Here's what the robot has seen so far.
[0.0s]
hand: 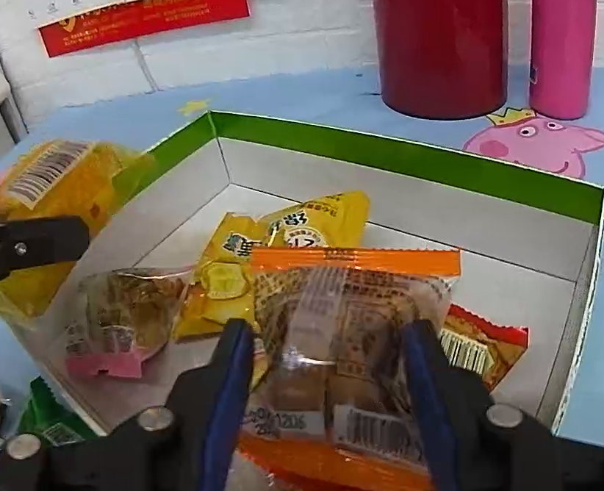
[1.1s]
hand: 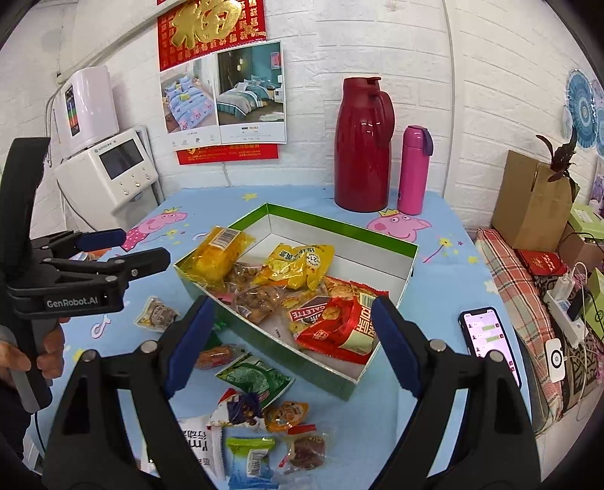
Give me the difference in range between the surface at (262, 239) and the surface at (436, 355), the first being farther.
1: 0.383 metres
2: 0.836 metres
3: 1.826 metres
1
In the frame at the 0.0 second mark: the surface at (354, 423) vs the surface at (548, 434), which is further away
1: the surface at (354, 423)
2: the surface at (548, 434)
1
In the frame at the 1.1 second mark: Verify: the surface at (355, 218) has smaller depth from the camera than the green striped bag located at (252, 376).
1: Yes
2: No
2
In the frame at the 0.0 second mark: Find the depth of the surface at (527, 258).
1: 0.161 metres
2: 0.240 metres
2
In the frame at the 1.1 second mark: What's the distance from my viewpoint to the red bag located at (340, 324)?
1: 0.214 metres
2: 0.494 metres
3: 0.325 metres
1
